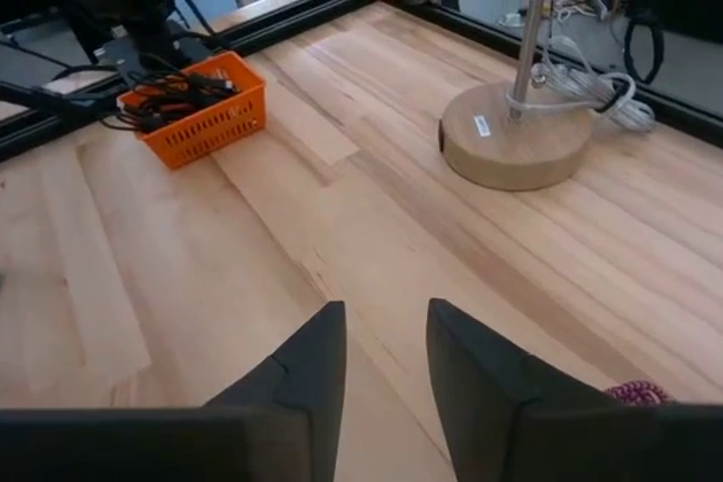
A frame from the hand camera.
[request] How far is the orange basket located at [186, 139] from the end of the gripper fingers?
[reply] That's about 43 centimeters.
